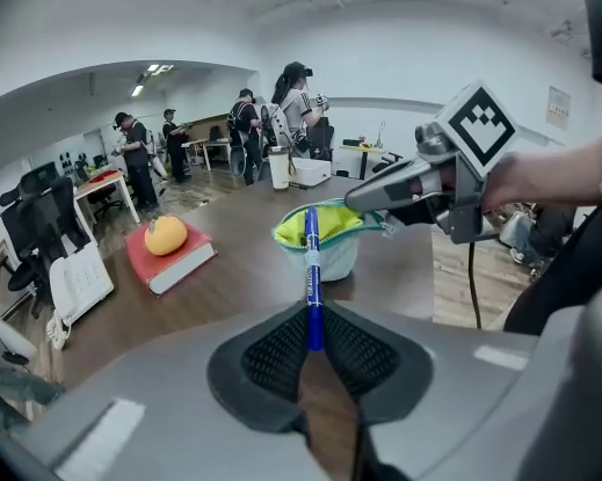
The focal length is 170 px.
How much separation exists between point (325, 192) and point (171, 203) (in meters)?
3.102

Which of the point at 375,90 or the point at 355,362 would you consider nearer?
the point at 355,362

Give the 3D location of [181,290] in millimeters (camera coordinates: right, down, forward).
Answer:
(-255, 112, 338)

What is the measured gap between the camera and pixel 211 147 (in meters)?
4.314

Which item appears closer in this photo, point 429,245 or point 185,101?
point 429,245

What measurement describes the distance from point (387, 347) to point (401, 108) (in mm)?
3123

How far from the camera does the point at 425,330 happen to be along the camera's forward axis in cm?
6.3

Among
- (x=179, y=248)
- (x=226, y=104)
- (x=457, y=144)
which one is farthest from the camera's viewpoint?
(x=226, y=104)

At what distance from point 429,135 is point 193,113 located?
254.82 inches

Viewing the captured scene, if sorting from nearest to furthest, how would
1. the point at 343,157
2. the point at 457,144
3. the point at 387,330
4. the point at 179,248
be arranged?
the point at 387,330 < the point at 457,144 < the point at 179,248 < the point at 343,157

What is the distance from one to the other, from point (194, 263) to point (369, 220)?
38.8 centimetres

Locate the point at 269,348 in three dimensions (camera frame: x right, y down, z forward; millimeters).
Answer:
(-15, 52, 78)

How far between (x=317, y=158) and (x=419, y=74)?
216.2cm

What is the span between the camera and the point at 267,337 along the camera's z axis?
0.250 ft

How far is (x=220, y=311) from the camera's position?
302mm

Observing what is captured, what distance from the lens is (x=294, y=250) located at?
225mm

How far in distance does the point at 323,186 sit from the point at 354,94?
2.562 meters

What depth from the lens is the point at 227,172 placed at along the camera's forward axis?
4.096m

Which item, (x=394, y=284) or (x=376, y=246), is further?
(x=376, y=246)

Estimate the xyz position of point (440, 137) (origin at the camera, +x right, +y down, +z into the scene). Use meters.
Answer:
(0.140, -0.101, 0.125)

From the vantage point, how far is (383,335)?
68 mm

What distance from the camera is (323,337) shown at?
4.39 inches

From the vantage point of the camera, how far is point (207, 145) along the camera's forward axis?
3.951m
